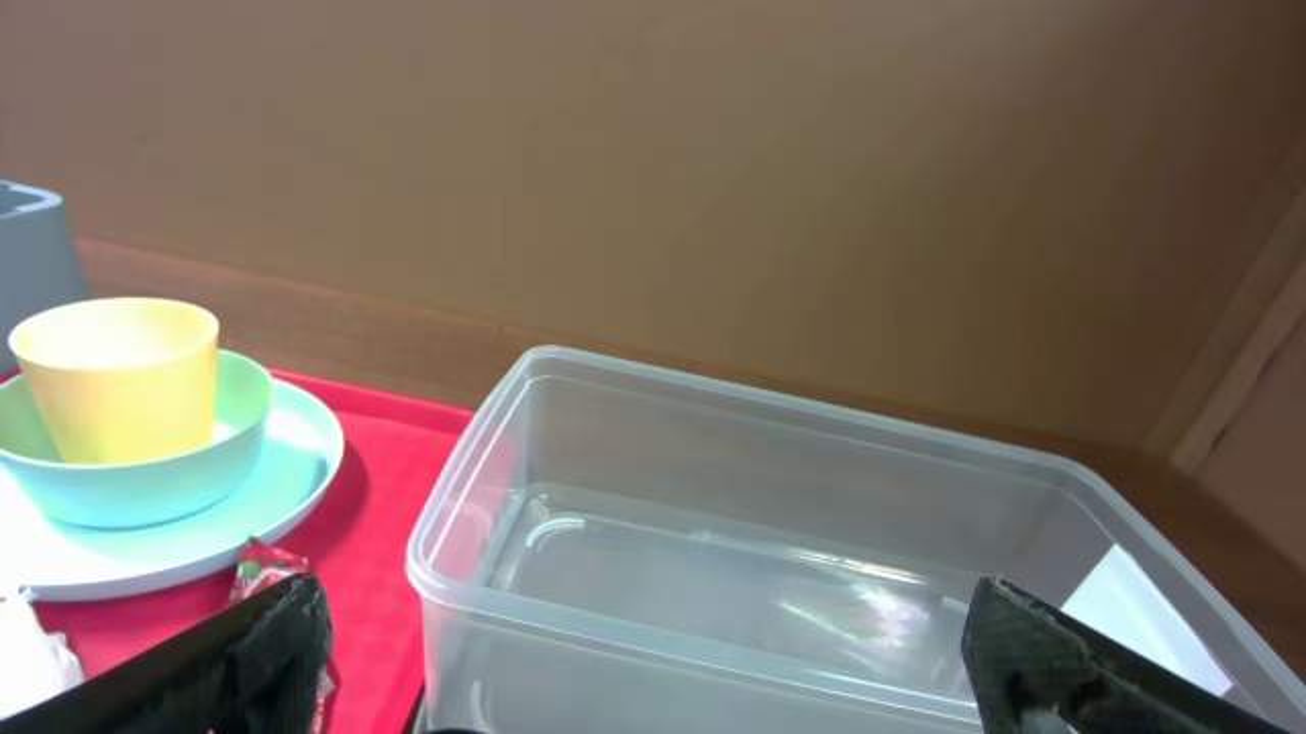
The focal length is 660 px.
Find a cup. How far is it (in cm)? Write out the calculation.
Pixel: (115, 355)
Edges: (113, 298), (113, 461)
Span in pixels = 461 - 298 = 163 px
Physical span: about 7.9 cm
Depth = focal length * physical span / span in pixels = 660 * 7.9 / 163 = 32.0 cm
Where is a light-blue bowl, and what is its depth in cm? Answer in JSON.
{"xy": [96, 496], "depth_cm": 29.5}
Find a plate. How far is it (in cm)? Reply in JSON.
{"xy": [78, 563], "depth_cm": 28.8}
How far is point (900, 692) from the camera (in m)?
0.198
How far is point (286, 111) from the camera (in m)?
0.553
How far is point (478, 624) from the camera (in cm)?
20.0
